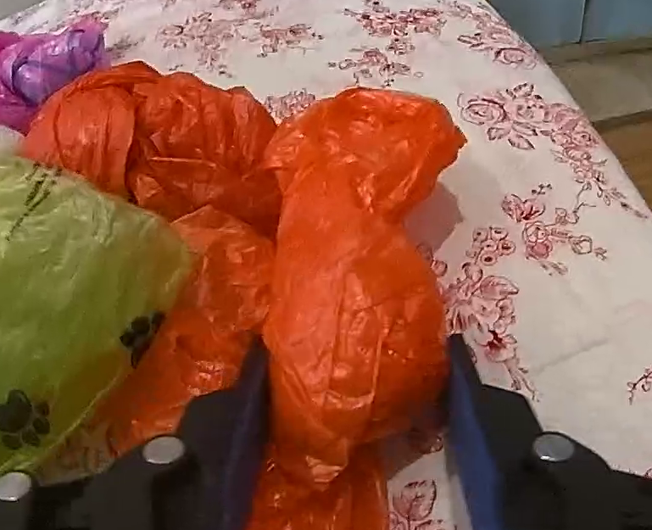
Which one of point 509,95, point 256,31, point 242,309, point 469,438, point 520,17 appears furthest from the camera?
point 520,17

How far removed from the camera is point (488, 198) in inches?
6.27

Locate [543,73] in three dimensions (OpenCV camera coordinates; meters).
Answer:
(0.091, -0.079, 0.193)

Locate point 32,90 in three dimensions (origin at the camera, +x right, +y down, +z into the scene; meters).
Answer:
(-0.130, -0.074, 0.194)

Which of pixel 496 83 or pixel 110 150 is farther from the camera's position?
pixel 496 83

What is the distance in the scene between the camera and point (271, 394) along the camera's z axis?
4.16 inches

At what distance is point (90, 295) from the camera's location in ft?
0.348

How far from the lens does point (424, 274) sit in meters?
0.113

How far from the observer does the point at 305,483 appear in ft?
0.326

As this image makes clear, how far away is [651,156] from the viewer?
1107mm

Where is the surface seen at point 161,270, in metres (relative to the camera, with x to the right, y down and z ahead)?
(-0.038, 0.002, 0.115)

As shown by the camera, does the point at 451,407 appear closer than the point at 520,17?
Yes

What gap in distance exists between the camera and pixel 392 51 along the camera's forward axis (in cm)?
21.5

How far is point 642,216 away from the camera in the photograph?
145mm

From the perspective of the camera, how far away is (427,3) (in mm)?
239

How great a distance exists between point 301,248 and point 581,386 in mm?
79

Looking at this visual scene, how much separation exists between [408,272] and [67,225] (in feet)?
0.254

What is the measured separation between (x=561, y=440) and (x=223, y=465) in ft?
0.186

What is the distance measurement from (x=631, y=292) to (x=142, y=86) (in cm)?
16.0

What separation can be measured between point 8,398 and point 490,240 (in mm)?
137

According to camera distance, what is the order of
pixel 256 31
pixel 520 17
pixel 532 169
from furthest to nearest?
pixel 520 17
pixel 256 31
pixel 532 169

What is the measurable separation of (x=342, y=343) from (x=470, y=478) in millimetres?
36

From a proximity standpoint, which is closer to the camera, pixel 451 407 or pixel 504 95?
pixel 451 407
